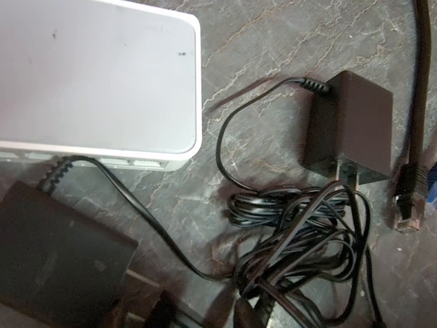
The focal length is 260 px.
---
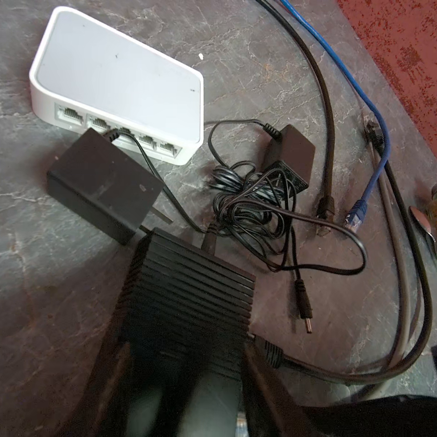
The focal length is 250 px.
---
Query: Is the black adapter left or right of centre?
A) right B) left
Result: B) left
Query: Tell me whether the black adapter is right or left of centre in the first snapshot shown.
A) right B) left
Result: A) right
